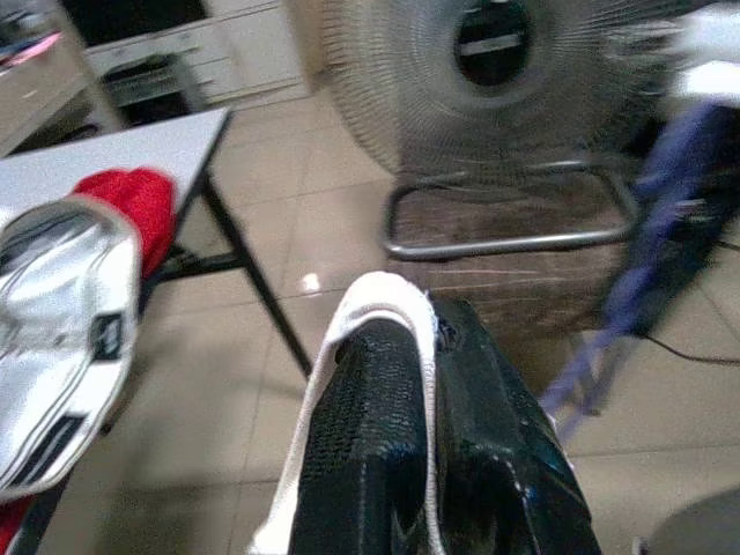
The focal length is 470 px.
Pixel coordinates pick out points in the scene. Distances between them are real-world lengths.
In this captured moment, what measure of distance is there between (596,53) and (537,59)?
75mm

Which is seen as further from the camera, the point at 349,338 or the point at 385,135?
the point at 385,135

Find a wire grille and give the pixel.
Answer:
(510, 82)

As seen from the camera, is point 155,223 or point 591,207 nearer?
point 155,223

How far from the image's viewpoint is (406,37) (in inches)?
25.00

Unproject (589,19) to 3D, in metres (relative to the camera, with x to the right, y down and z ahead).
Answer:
(0.268, -0.330, 0.573)

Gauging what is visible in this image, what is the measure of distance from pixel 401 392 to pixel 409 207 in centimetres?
87.8

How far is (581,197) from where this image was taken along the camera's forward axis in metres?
0.859

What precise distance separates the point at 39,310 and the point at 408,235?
2.010ft

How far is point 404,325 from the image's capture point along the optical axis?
0.256 ft

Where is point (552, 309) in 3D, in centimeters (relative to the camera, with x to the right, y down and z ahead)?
(30.0, 4.1, 78.5)

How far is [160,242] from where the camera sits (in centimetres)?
44.9

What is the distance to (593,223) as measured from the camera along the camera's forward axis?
80.7 centimetres

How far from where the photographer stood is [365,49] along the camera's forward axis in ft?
2.148

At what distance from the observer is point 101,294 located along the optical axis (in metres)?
0.366

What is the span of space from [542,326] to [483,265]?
0.155 meters

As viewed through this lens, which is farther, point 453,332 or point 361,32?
point 361,32

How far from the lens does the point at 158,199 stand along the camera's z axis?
1.621 feet
